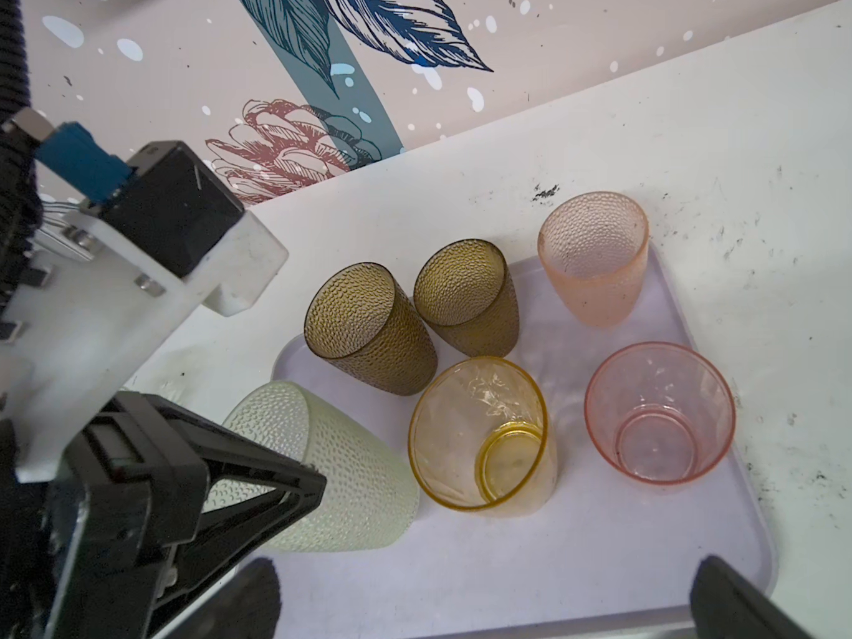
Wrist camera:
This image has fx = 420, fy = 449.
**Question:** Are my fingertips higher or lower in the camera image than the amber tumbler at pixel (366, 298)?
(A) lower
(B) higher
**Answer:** A

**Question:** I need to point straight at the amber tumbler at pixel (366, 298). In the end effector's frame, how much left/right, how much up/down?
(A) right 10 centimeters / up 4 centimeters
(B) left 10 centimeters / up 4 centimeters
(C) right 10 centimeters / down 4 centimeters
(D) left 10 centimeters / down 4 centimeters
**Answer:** D

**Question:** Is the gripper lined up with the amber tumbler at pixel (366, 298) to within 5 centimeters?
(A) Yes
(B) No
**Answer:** B

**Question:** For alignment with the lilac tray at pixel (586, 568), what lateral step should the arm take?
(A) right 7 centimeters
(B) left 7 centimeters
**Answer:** A

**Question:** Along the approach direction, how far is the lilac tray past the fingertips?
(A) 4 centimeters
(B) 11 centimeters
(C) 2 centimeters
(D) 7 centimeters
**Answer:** B

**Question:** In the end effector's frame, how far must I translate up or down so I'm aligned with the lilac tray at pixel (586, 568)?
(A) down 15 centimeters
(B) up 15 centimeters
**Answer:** A

